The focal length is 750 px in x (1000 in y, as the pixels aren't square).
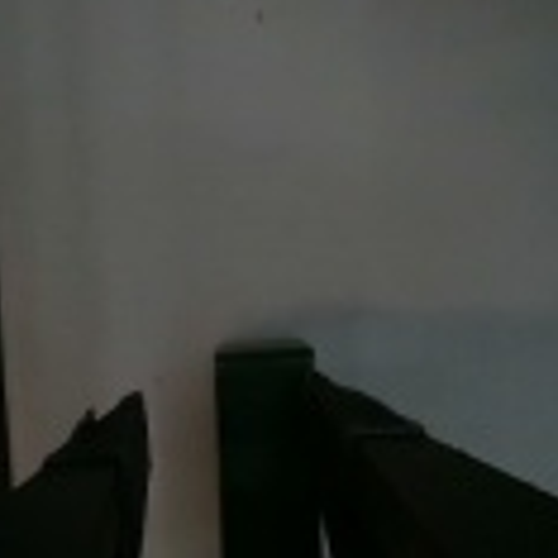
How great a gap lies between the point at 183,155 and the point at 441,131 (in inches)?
2.44

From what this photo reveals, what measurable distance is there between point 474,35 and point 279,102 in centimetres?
4.8

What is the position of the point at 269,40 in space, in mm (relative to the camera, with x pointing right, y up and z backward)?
(-3, 43, -185)

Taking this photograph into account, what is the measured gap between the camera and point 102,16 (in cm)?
18.4

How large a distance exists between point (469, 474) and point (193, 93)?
108mm

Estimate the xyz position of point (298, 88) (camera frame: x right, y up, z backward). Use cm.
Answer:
(0.4, 3.4, -18.5)

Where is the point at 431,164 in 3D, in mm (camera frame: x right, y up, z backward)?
(36, 20, -185)

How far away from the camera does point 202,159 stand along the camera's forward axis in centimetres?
18.4

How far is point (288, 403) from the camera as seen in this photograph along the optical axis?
149 mm

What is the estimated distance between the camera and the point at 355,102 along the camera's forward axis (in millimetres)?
185

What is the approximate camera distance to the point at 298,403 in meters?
0.15

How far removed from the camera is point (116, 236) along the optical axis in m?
0.18

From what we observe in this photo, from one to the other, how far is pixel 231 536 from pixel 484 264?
0.08 m

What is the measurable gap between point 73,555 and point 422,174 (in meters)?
0.12

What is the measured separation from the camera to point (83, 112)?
0.18 meters

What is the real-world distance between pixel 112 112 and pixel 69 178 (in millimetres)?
16

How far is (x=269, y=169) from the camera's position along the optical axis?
0.605 feet

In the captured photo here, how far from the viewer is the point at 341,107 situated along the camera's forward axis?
0.607 feet
